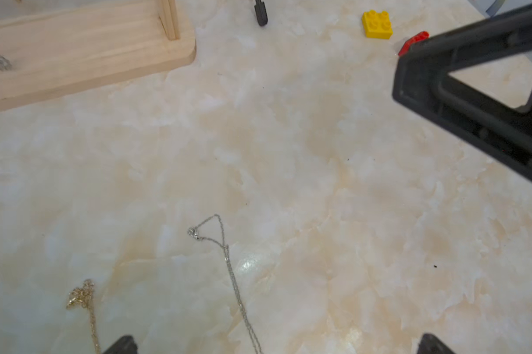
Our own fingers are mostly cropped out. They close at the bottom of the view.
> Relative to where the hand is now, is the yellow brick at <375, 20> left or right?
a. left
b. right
b
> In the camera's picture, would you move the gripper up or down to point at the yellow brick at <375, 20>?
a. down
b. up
b
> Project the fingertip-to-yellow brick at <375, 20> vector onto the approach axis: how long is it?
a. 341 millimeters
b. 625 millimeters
a
